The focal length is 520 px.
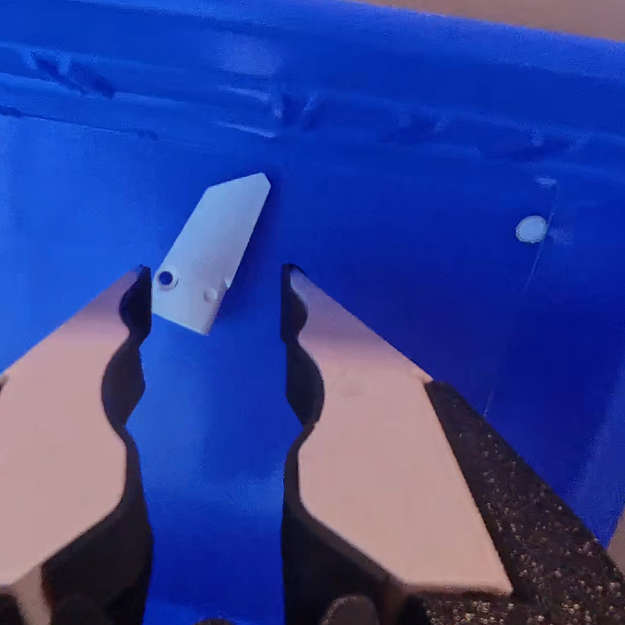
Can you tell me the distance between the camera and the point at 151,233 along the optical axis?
0.565ft

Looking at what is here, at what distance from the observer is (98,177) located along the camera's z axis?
16.6 centimetres

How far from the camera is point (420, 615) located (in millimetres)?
64

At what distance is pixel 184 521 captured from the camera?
19.9 cm

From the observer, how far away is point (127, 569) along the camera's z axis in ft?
0.224

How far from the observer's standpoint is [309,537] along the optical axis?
7.1 centimetres

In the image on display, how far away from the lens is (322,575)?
2.87 inches

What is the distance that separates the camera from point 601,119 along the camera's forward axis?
3.59 inches

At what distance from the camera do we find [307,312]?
0.118 meters
